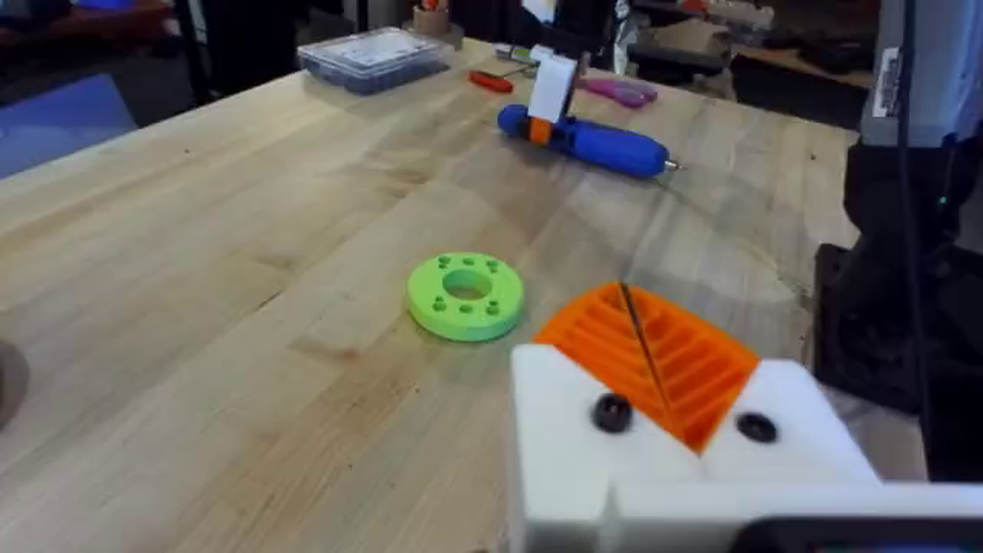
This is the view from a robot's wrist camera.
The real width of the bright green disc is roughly 0.08 meters.
